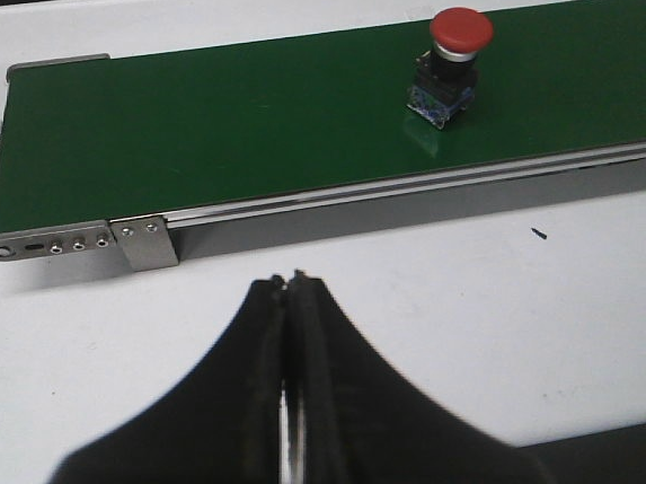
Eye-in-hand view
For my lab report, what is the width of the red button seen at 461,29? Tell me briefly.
About 3.8 cm across.

